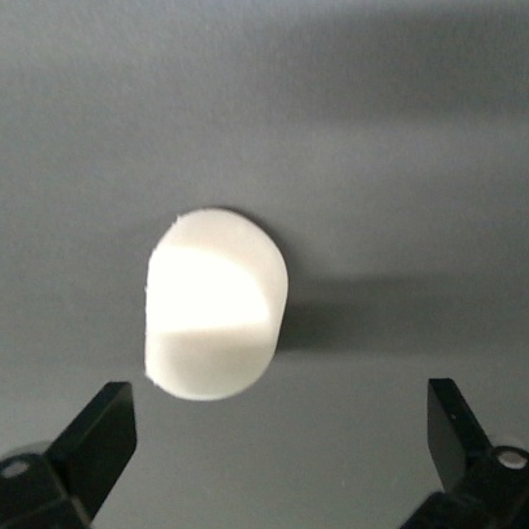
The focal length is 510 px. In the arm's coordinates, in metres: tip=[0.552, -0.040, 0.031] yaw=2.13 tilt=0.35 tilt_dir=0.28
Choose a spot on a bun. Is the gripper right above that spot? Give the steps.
Bun: at (217, 303)
Where the gripper would land: (297, 340)
Error right in the picture ~ -0.020 m
Error up in the picture ~ 0.036 m
Picture right, in the arm's axes = (cos(yaw), sin(yaw)) = (cos(2.13), sin(2.13)) = (-0.531, 0.848)
Picture up, in the arm's axes = (-sin(yaw), cos(yaw)) = (-0.848, -0.531)
Move = error right * picture right + error up * picture up = -0.020 * (-0.531, 0.848) + 0.036 * (-0.848, -0.531) = (-0.020, -0.036) m
Target = tip + move = (0.552, -0.040) + (-0.020, -0.036) = (0.532, -0.076) m
Length of the move = sqrt((-0.020)**2 + (-0.036)**2) = 0.041 m
Lined up (within 0.02 m)? 0.041 >= 0.02, so no
